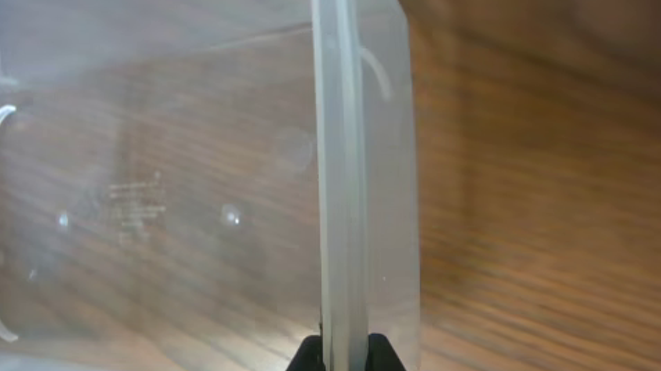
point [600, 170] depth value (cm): 21
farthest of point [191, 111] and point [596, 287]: point [191, 111]
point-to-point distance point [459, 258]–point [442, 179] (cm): 4
